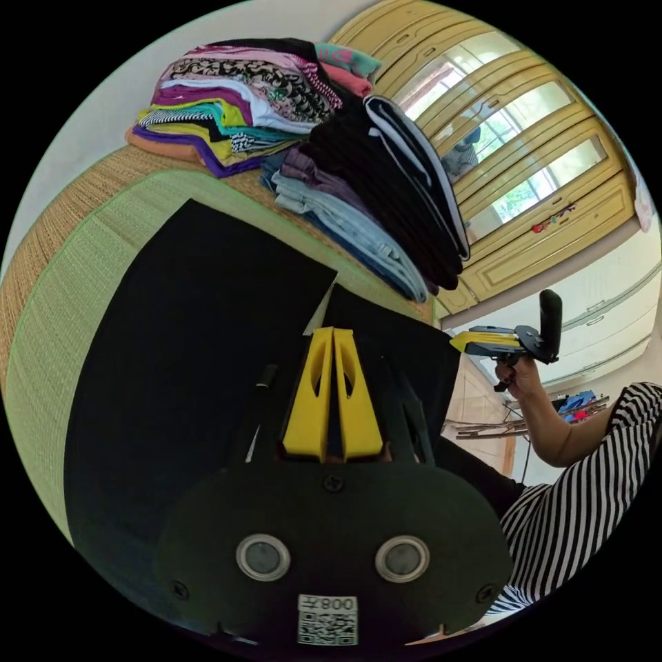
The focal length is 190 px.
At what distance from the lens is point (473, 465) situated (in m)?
0.344

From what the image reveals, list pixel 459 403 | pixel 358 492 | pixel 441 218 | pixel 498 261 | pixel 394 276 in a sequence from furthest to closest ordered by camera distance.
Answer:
pixel 459 403, pixel 498 261, pixel 394 276, pixel 441 218, pixel 358 492

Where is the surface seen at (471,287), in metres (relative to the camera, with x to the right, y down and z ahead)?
(1.326, -0.485, 1.578)

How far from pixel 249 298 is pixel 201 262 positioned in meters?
0.105

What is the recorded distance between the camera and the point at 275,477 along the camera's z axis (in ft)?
0.158

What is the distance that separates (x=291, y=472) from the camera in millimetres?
50

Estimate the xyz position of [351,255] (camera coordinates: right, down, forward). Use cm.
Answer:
(3.9, -19.5, 43.6)

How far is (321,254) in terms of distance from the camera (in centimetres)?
38.9

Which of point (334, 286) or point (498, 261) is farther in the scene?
point (498, 261)

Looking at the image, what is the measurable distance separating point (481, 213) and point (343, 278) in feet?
4.726

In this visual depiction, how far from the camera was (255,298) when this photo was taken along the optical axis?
0.287 metres

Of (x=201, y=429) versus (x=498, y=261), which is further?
(x=498, y=261)

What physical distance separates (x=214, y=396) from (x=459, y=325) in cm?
227.6

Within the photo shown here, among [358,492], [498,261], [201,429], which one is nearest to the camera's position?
[358,492]

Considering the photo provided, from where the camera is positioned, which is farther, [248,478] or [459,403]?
[459,403]

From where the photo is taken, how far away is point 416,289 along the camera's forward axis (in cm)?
47.0

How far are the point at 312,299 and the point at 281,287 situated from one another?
0.196ft

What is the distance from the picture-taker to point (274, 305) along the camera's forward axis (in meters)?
0.299

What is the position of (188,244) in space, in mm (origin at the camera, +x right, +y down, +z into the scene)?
(-246, -157, 249)

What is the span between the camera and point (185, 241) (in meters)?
0.247

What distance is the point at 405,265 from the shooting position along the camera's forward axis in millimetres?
427

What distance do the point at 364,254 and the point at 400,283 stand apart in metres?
0.120

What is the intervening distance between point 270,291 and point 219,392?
174 mm
